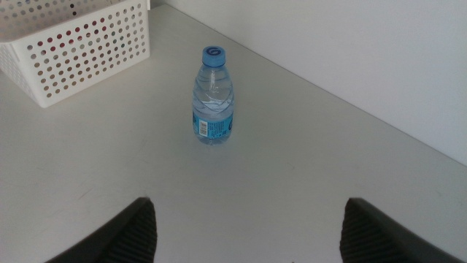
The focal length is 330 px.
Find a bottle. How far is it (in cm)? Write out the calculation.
Pixel: (213, 98)
Edge pixels: (193, 95), (233, 95)
Size in pixels = 233 − 193 = 40 px
True size ≈ 6.2 cm
Distance = focal length × true size / size in pixels = 330 × 6.2 / 40 = 51.1 cm
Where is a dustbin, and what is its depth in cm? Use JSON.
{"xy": [80, 51], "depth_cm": 55.9}
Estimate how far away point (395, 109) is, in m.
0.598
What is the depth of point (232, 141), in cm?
55.9
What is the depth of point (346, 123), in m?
0.609
